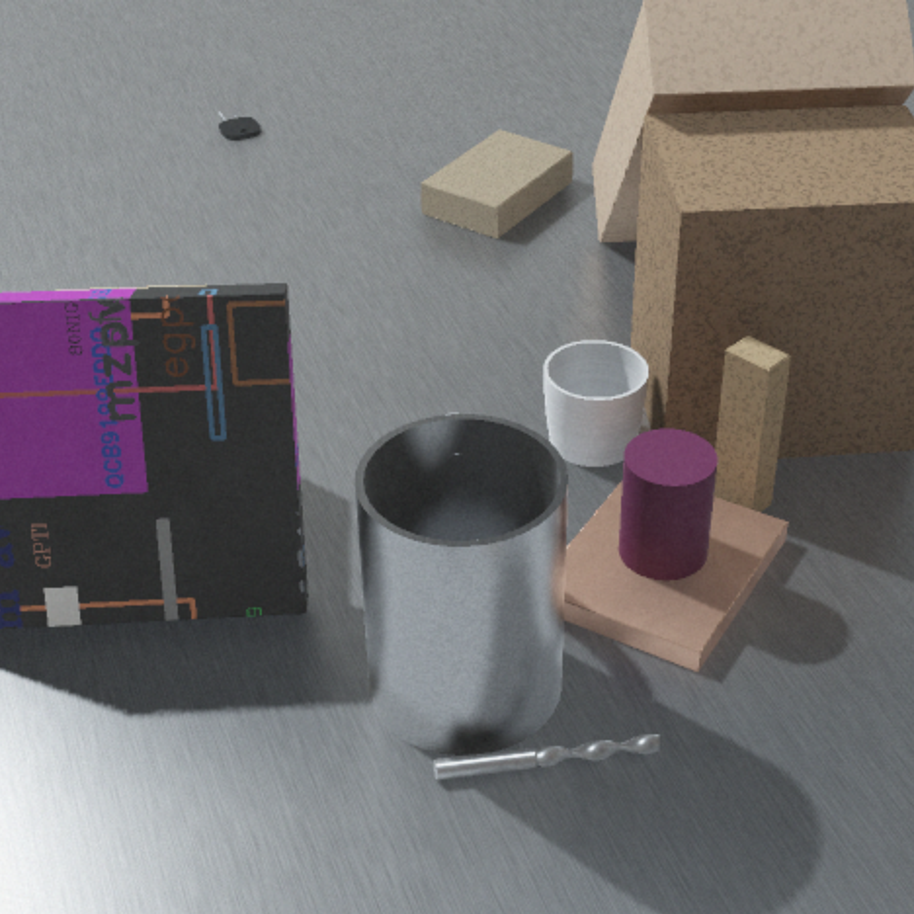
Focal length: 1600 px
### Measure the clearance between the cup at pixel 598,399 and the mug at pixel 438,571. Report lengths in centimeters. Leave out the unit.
7.8

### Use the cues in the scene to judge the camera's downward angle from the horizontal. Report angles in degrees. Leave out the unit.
38

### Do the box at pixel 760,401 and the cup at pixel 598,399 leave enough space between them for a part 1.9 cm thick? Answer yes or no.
Yes.

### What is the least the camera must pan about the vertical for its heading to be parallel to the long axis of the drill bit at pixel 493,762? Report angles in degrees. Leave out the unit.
83

